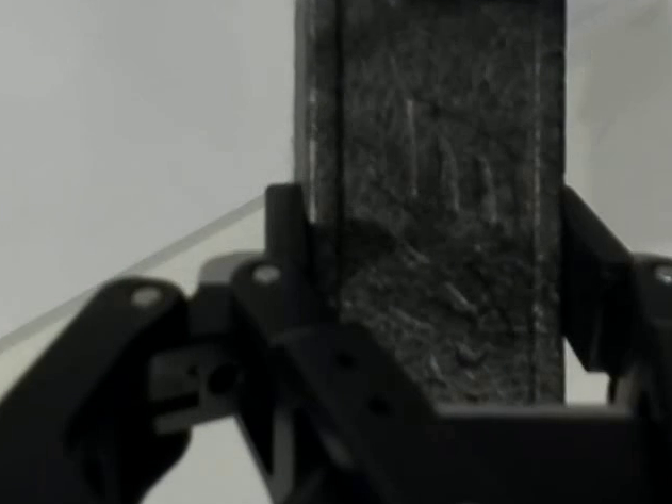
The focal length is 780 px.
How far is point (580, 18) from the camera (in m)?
0.375
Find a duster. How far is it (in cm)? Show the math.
Location: (444, 102)
Endpoints: (299, 184), (562, 184)
Size in pixels = 562 − 299 = 263 px
Real size ≈ 4.9 cm
Depth = focal length × real size / size in pixels = 780 × 4.9 / 263 = 14.5 cm
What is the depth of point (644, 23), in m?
0.437
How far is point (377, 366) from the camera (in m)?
0.095
